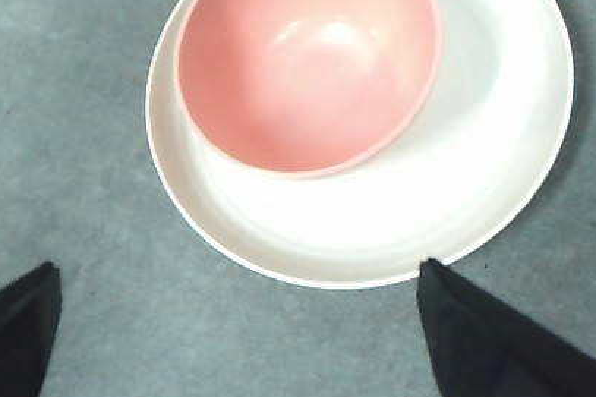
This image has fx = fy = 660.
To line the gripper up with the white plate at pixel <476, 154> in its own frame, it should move 11.0 cm right and 5.2 cm down.
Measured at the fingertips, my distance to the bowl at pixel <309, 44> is 24.5 cm.
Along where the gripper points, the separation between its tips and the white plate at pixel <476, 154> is 17.6 cm.
